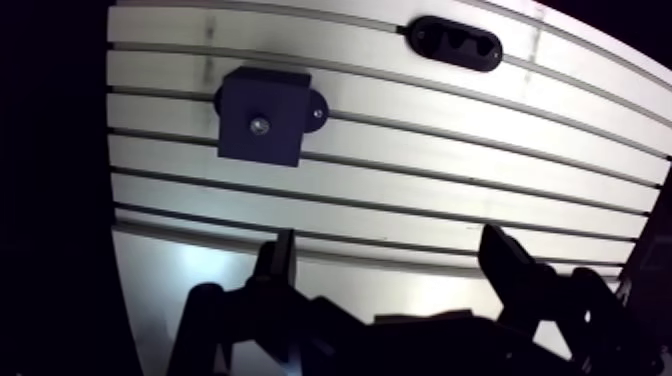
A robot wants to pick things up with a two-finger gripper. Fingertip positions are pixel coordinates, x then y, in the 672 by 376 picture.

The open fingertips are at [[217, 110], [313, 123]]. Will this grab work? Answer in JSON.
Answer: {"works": true}

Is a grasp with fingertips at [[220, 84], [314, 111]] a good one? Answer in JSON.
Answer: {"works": true}

